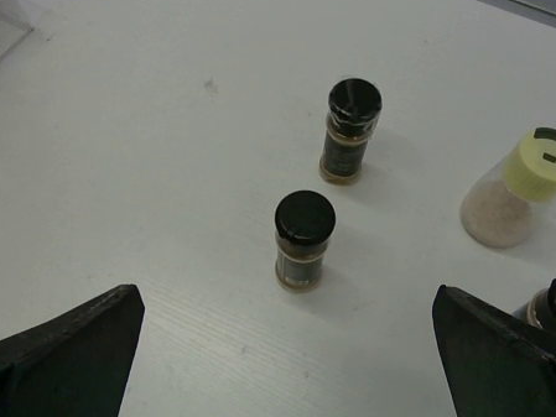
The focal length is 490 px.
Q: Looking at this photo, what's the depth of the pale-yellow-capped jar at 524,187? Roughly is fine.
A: 0.36 m
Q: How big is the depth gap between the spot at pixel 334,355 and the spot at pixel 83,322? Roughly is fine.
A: 0.27 m
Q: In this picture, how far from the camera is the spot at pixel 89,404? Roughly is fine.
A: 0.11 m
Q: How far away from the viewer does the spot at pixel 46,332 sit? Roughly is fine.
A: 0.10 m
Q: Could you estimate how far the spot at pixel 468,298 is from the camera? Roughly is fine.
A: 0.12 m
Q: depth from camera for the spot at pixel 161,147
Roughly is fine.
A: 0.47 m
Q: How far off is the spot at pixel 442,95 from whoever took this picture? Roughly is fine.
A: 0.51 m
